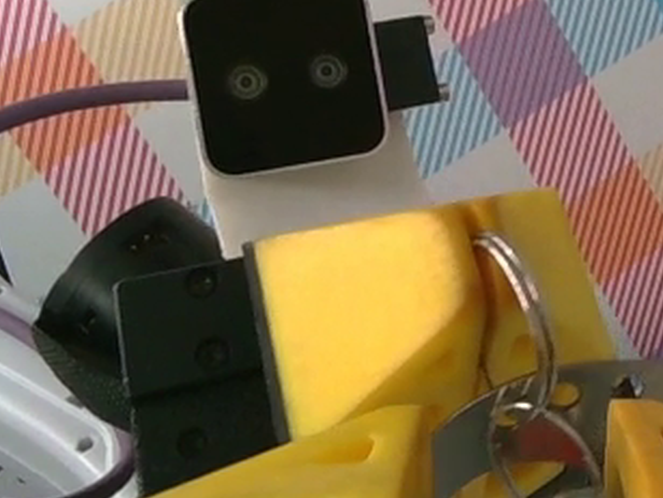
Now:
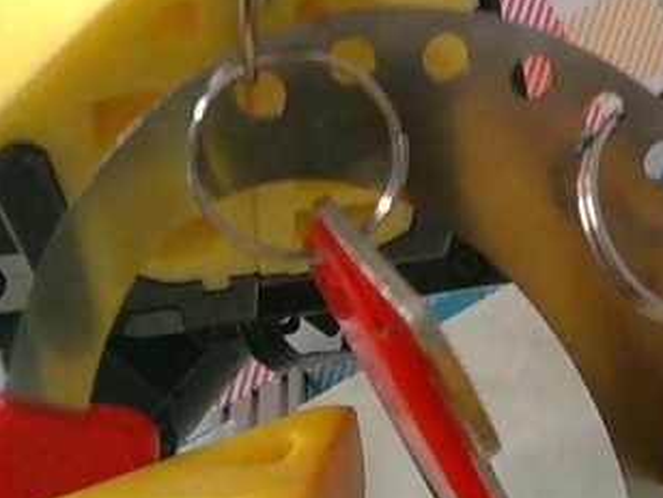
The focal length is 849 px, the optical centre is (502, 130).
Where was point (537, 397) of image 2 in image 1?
out of view
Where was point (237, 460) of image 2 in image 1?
on the gripper
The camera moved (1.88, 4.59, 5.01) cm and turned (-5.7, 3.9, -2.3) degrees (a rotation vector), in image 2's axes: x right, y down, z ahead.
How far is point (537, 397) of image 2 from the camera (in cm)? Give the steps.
Same point in image 1: out of view, so can't triangulate
Estimated depth ≈ 57.3 cm
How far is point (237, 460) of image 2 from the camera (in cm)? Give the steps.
Same point in image 1: it moves with the camera, so can't triangulate
Estimated depth ≈ 7.7 cm
